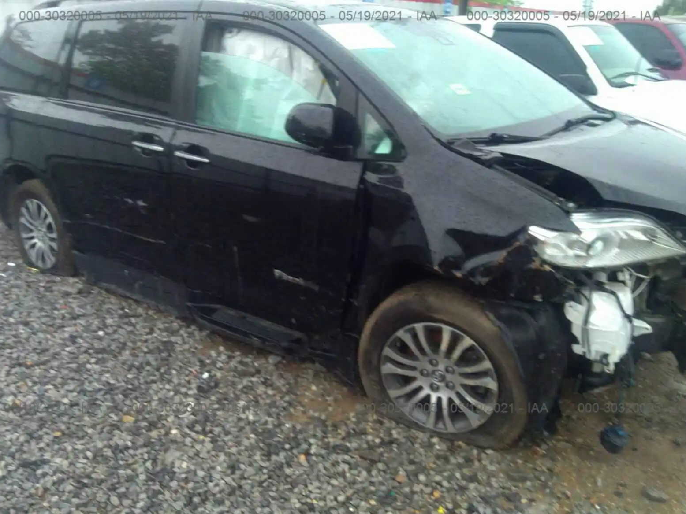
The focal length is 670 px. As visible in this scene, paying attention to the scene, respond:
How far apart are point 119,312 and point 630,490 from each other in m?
3.14

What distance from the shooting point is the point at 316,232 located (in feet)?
10.3

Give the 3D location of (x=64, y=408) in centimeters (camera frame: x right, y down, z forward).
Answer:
(-138, 75, 333)

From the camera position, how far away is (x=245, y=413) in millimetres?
3313

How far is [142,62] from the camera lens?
3.84 meters

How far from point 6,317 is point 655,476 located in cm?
378

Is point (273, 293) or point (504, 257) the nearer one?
point (504, 257)

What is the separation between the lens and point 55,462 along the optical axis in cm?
295

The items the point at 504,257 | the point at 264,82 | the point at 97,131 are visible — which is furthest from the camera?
the point at 97,131

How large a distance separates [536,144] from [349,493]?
175 centimetres

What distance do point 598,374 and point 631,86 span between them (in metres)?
4.48

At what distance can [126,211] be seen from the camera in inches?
156

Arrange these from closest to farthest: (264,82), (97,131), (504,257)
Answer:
1. (504,257)
2. (264,82)
3. (97,131)

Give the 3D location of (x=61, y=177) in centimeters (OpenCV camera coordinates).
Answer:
(-181, -51, 429)

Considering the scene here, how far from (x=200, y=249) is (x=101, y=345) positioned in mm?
898

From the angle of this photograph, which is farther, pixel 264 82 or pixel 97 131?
pixel 97 131

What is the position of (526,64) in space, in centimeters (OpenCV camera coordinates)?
(112, -117, 403)

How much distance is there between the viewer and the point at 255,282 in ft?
11.4

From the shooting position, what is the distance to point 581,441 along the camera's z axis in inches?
124

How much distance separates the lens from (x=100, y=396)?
11.3 ft

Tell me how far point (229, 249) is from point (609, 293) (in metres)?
1.87

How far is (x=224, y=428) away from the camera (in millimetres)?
3199
